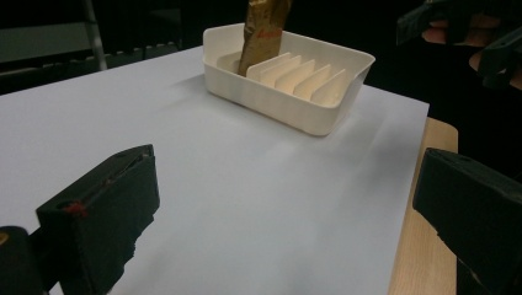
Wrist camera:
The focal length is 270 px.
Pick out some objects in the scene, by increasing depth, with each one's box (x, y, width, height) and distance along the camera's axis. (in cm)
white plastic dish rack: [203, 23, 172, 112], 37.8 cm
brown paper packet: [238, 0, 54, 76], 37.9 cm

